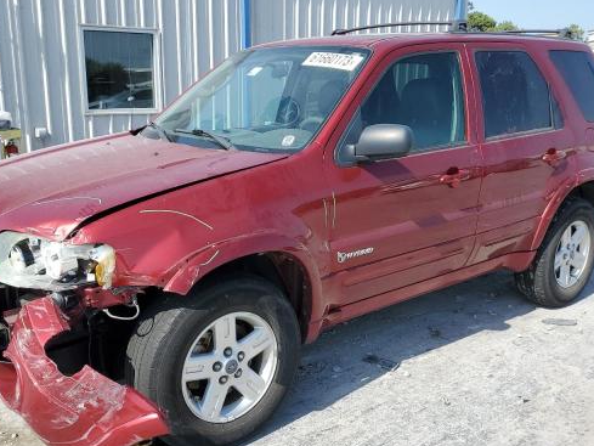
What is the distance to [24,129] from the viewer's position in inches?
359

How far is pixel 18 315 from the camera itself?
2.65 meters

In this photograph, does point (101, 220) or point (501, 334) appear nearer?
point (101, 220)

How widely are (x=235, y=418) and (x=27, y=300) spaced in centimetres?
109

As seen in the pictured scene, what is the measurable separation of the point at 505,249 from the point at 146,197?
2.71 metres

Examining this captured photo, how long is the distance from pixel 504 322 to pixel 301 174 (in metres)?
2.37

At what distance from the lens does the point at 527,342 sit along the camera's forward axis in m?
4.33

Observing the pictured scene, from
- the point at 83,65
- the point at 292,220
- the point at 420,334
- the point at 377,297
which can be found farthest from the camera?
the point at 83,65

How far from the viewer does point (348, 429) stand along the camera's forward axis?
3196mm

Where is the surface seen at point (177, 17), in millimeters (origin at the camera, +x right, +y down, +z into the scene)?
(-1898, -3265, 10206)

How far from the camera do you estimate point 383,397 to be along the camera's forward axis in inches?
139

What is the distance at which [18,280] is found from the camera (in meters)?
2.51

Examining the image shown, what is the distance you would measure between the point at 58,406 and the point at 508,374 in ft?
8.59

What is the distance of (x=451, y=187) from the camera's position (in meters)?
3.77

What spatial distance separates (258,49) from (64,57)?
5.95 m

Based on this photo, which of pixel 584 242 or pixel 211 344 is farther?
pixel 584 242

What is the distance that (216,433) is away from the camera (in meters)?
2.91

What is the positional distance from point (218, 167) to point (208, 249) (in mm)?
507

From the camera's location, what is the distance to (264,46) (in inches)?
169

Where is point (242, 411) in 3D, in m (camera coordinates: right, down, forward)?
(-0.26, 0.90, 3.02)

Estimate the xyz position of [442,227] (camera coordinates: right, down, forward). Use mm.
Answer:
(857, 30, 3790)

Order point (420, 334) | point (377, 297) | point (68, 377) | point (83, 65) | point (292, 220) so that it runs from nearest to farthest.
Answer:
point (68, 377) → point (292, 220) → point (377, 297) → point (420, 334) → point (83, 65)

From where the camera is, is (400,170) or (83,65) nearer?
(400,170)
